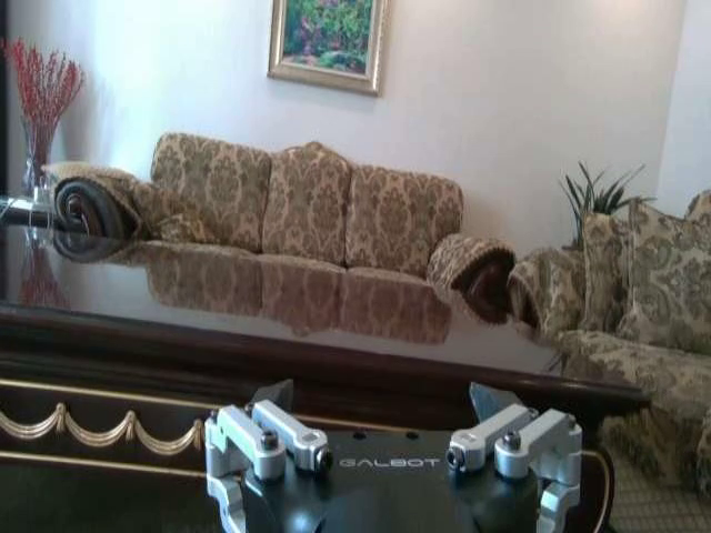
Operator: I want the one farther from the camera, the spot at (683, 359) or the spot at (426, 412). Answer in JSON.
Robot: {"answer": "spot at (683, 359)"}
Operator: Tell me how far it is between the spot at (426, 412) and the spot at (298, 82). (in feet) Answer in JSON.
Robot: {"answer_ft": 7.8}
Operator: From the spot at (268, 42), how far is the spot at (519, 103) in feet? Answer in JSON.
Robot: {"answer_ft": 6.1}
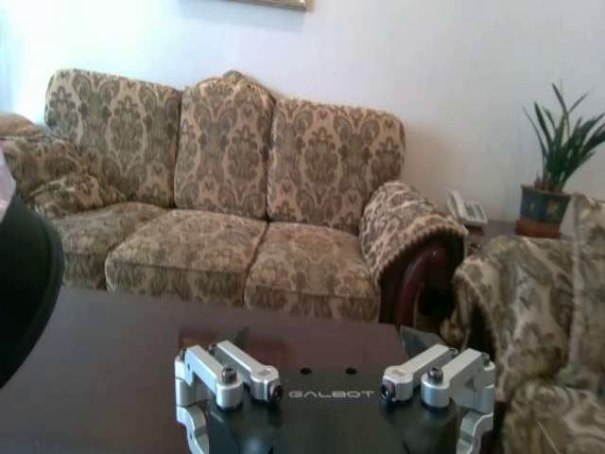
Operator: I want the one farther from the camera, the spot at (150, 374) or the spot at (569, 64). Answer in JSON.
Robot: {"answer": "spot at (569, 64)"}
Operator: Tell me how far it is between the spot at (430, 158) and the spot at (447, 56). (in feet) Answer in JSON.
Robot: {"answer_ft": 1.6}
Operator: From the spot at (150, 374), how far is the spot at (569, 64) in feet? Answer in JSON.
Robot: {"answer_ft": 8.3}
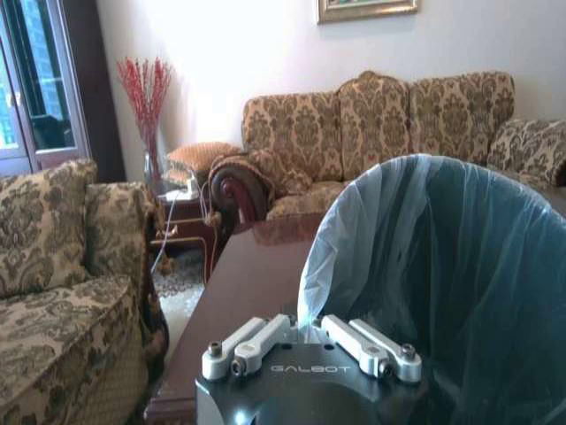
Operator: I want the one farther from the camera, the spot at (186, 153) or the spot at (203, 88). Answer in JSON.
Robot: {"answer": "spot at (203, 88)"}
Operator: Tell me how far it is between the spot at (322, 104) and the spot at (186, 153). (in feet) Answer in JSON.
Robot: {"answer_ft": 3.5}
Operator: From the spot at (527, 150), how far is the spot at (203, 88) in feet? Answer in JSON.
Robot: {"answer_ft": 7.8}
